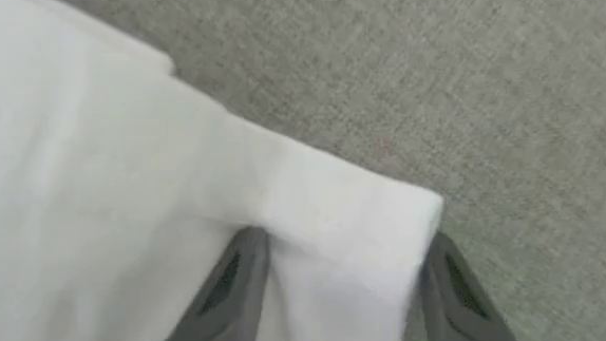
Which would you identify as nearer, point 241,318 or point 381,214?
point 241,318

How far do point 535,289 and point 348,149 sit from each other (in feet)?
0.18

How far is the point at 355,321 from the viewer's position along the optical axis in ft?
0.34

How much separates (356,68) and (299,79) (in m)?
0.01

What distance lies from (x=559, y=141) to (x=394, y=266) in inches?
2.02

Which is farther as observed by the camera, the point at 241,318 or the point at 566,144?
the point at 566,144

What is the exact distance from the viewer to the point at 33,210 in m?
0.09

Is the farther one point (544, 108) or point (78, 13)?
point (544, 108)

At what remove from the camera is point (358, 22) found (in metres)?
0.11

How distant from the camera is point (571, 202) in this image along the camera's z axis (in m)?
0.12

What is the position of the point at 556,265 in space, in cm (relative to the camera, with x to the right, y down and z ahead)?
(5.9, 2.2, 11.6)

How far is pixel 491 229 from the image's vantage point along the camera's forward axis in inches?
4.44

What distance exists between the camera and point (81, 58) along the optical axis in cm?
9.5

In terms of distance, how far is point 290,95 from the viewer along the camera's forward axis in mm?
104

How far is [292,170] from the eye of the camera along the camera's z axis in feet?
0.34

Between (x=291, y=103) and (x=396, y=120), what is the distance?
2.2 centimetres

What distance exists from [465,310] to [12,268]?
78mm

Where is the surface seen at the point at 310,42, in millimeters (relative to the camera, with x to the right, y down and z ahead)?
(2, -26, 105)

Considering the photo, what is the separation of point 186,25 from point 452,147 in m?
0.06

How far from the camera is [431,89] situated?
0.11 m

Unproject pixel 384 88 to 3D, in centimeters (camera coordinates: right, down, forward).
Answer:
(1.7, -1.7, 10.9)
